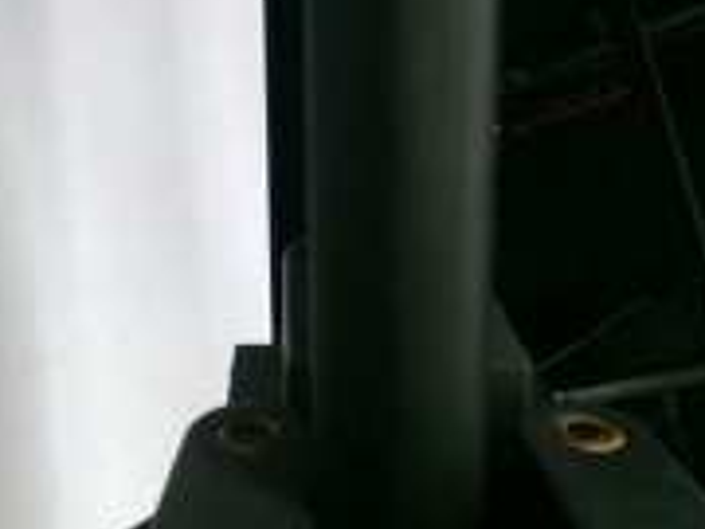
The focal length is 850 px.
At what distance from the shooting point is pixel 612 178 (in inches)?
71.62

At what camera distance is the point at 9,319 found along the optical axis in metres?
0.214

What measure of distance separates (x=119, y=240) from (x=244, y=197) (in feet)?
0.270

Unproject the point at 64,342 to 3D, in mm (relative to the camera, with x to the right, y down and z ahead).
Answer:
(-79, 21, 229)

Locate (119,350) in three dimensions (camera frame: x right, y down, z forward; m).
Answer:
(-0.069, 0.025, 0.247)

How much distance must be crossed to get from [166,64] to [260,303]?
97mm

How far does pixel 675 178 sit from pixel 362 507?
1.120 metres

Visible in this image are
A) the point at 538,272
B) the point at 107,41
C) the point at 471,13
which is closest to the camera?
the point at 471,13

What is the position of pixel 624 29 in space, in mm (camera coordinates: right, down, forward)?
(353, -307, 1126)

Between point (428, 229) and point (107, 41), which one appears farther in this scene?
point (107, 41)

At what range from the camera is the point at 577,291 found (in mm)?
1755

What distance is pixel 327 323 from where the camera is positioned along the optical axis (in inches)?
2.50

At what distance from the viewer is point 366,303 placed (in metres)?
0.062

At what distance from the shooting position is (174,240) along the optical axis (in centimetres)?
28.6

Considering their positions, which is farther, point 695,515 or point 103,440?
point 103,440

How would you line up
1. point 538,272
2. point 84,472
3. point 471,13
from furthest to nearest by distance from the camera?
1. point 538,272
2. point 84,472
3. point 471,13

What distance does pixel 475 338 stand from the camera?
0.064 m

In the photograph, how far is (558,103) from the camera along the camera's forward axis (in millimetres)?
2062

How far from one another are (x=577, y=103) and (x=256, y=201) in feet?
5.996

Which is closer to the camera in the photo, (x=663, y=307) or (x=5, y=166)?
(x=5, y=166)

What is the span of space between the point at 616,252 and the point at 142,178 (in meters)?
1.514

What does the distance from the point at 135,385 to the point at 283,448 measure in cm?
18.4

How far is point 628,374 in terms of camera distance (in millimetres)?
1773
